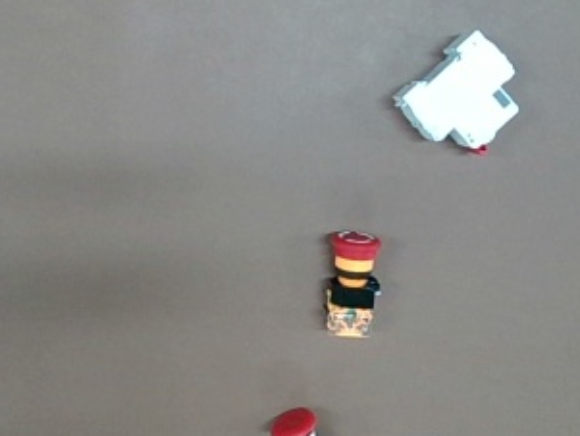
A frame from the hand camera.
The camera depth at pixel <66, 18> is 55 cm.
Looking through the camera, pixel <288, 290> is about 60 cm away.
Pixel <295, 255> and pixel <66, 18> are 25 cm apart.
The camera sees pixel <226, 352> at a depth of 60 cm.
The depth of pixel <37, 242> is 57 cm.
The z-distance from the camera to pixel <295, 255> is 60 cm.
